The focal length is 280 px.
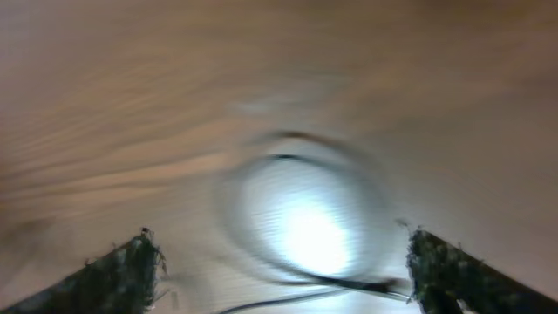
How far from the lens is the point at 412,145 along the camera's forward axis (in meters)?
0.204

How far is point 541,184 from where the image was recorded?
0.636 feet

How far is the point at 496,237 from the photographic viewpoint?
211mm

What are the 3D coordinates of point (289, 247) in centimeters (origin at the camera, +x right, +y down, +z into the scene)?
(1.2, 8.2, 25.4)

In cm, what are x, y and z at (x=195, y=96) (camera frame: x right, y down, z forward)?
(-6.5, -4.8, 22.9)

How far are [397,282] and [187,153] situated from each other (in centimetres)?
21.2

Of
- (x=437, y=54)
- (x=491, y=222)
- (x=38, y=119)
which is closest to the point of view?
(x=437, y=54)

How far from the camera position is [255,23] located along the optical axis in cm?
20.2

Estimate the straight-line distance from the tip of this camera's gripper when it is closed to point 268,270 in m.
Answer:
0.188

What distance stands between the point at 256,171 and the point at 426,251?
0.173m

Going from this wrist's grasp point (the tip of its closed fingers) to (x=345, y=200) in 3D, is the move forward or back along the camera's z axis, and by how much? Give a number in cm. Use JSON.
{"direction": "forward", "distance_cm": 13.4}

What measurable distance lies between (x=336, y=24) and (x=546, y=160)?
0.552 ft

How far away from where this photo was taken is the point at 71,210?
0.300m

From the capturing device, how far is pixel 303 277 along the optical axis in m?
0.261

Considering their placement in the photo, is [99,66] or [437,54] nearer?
[437,54]

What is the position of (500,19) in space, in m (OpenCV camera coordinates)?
(0.136, -0.083, 0.171)

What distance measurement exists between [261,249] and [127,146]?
0.156m

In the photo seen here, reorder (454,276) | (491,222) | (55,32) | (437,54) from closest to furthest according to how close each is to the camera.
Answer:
(454,276), (437,54), (491,222), (55,32)

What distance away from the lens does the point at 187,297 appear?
0.992 ft

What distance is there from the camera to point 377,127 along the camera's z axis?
0.206m

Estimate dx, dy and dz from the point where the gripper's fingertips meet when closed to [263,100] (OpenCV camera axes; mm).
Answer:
(-10, -77, 123)

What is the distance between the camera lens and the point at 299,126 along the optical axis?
218 mm

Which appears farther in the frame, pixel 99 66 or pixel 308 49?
pixel 99 66

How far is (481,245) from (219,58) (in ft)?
0.812

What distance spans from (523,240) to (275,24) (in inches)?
9.47

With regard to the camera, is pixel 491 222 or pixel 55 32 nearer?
pixel 491 222

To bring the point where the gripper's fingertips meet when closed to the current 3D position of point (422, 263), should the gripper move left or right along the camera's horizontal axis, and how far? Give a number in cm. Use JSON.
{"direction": "right", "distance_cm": 4.1}
